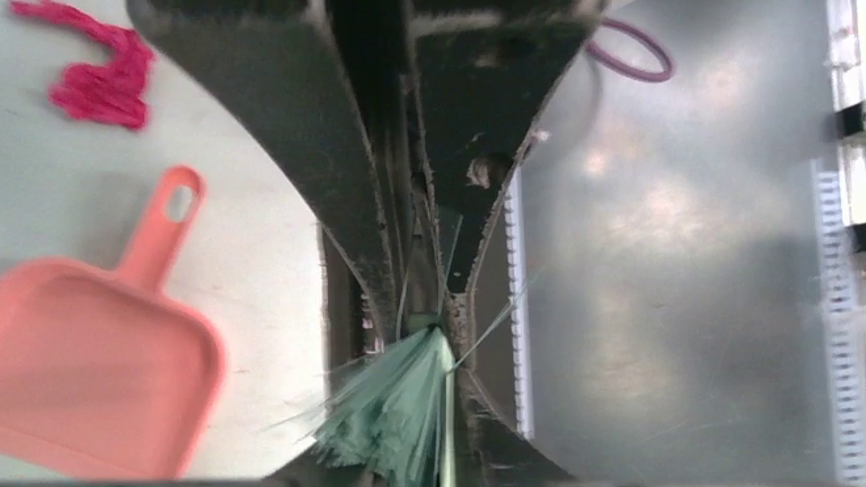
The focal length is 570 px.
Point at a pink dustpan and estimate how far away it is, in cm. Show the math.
Location: (79, 385)
Opposite edges: (44, 465), (153, 193)
Apparent size = sqrt((153 - 44)^2 + (465 - 193)^2) = 293 px
Real size ≈ 18.0 cm
Depth = focal length * real size / apparent size = 570 * 18.0 / 293 = 35.0 cm
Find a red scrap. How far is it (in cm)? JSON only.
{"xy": [99, 89], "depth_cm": 35.8}
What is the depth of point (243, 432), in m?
0.382
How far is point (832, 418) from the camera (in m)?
0.548
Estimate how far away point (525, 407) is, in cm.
44.4
